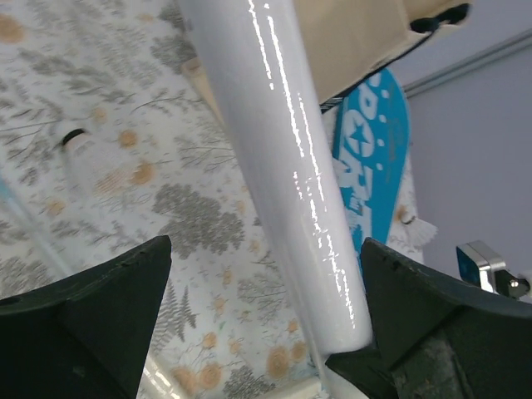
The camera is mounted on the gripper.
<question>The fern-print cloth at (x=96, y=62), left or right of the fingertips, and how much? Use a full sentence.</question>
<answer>The side-to-side move that centers the gripper on the fern-print cloth is 18.8 cm left.</answer>
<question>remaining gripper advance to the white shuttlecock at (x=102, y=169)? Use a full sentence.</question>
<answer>For the fingertips to be even with the white shuttlecock at (x=102, y=169), the arm must advance 16.1 cm.</answer>
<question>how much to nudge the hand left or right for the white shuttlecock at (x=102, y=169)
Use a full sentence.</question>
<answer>Lining my fingers up with the white shuttlecock at (x=102, y=169) takes a sideways move of 17.1 cm left.</answer>
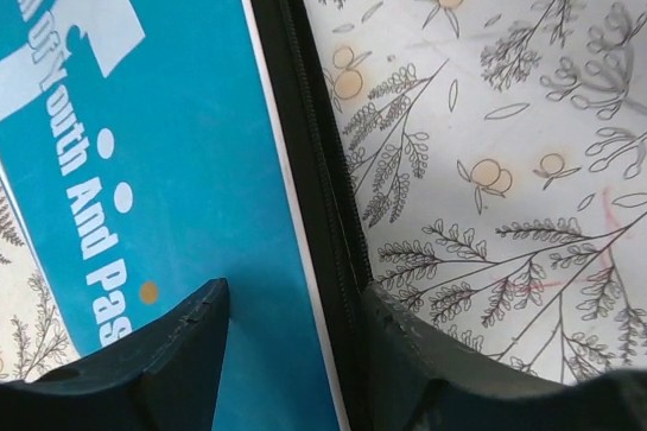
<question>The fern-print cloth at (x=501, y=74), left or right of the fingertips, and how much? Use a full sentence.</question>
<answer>The side-to-side move that centers the gripper on the fern-print cloth at (x=501, y=74) is 7.1 cm right.</answer>
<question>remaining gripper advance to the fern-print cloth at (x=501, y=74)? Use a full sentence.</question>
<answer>For the fingertips to be even with the fern-print cloth at (x=501, y=74), the arm must advance 6.1 cm.</answer>
